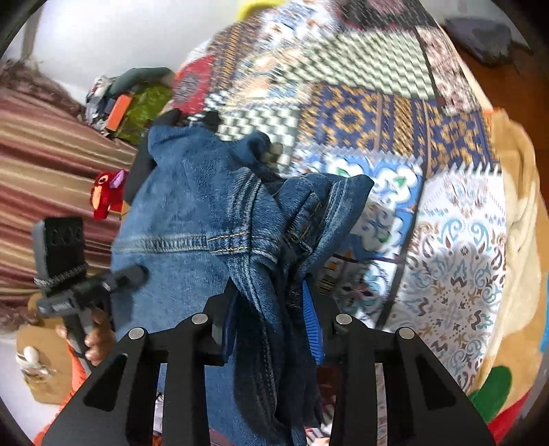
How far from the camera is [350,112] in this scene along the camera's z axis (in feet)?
0.727

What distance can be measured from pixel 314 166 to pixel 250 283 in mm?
180

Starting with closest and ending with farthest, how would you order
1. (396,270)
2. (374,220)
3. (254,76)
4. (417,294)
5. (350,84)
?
(417,294) → (396,270) → (374,220) → (350,84) → (254,76)

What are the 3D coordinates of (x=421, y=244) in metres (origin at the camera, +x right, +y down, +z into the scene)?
(0.120, 0.013, 0.134)

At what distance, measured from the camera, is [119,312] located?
154mm

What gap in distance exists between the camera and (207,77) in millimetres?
427

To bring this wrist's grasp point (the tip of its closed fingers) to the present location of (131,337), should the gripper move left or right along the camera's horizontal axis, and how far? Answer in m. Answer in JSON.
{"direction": "left", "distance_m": 0.053}

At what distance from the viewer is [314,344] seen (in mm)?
72

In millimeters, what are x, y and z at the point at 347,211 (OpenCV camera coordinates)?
(48, -10, 121)

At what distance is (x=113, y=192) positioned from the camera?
100.3 cm

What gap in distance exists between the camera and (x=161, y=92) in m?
1.279

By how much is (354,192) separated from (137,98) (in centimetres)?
169.9

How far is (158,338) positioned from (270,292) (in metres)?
0.055

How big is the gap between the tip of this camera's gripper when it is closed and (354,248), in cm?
9.5

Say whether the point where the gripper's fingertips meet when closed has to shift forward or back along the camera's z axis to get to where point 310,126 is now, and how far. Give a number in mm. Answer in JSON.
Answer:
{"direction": "forward", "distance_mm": 110}

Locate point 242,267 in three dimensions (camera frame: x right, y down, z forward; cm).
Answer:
(-1.3, 1.9, 10.1)

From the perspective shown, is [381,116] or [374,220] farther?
[381,116]

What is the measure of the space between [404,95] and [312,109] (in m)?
0.134

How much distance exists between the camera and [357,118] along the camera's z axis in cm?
21.8

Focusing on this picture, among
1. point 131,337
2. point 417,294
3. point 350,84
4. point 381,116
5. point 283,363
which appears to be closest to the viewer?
point 131,337

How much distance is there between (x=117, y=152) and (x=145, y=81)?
648mm

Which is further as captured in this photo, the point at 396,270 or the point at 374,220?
the point at 374,220

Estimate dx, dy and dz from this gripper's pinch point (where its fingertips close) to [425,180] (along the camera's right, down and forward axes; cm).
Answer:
(15.4, -8.3, 3.2)

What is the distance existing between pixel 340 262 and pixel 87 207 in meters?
1.834

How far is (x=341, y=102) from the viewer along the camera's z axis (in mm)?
227

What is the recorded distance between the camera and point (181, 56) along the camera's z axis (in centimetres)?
104.6

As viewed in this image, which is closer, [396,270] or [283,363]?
[283,363]
